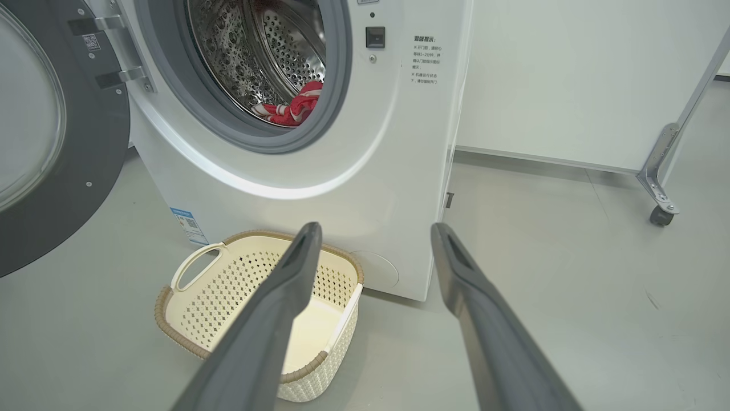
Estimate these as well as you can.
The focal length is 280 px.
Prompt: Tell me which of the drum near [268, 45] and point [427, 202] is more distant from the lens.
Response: The drum near [268, 45]

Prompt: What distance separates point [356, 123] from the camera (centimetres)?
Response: 39 cm

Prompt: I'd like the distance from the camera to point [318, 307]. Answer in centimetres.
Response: 58 cm

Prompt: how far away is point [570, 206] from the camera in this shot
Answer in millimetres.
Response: 846 mm

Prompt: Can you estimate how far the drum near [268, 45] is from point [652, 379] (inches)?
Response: 44 in

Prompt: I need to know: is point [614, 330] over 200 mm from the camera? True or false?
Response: True

